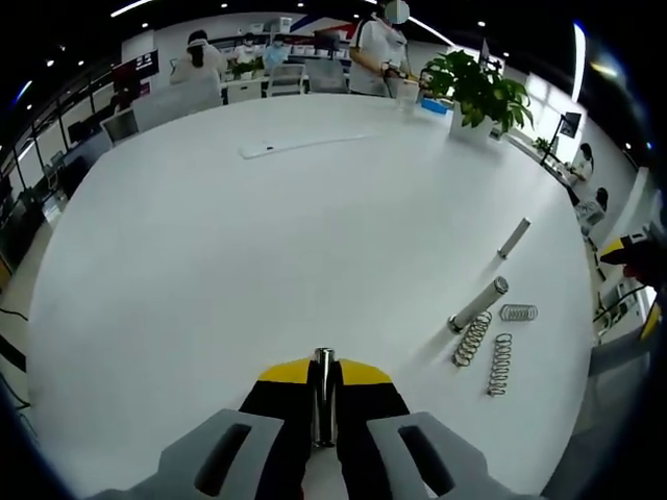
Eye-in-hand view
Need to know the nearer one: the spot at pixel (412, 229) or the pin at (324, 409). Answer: The pin at (324, 409).
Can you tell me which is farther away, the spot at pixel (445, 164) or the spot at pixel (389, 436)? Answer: The spot at pixel (445, 164).
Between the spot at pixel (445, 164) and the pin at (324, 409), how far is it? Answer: About 0.443 m.
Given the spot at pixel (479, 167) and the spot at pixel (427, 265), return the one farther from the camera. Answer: The spot at pixel (479, 167).
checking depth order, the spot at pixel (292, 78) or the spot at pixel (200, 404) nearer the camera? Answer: The spot at pixel (200, 404).
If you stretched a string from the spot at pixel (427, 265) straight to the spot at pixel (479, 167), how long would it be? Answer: About 0.419 m.
